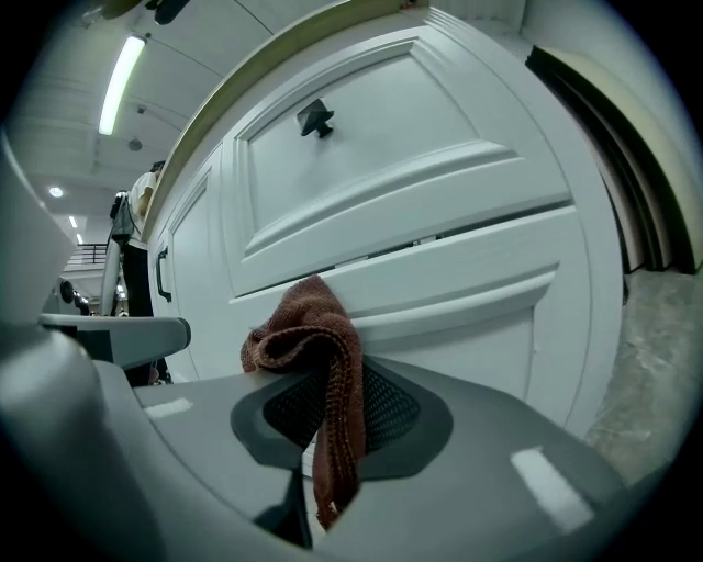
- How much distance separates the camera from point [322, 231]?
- 11.0 cm.
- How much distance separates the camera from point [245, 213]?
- 14.2 cm.
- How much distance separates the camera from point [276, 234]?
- 12.6 cm.
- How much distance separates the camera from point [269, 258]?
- 12.9 cm.
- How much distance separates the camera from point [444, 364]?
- 8.8 cm.
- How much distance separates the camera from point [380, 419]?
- 7.2 cm.
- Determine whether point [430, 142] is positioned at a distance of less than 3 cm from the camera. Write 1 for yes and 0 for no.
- 0
